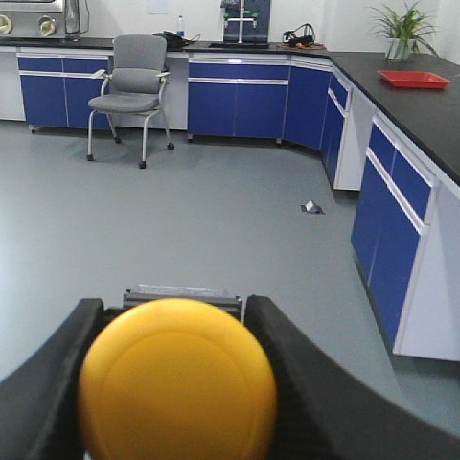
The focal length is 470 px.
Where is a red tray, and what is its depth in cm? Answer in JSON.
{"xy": [412, 79], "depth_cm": 223.5}
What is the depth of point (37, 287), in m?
2.022
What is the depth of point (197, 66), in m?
3.752
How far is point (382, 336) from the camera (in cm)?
174.2
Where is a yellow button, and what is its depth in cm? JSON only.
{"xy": [176, 384], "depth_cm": 8.6}
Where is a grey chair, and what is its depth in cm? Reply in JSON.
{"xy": [131, 90], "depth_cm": 375.0}
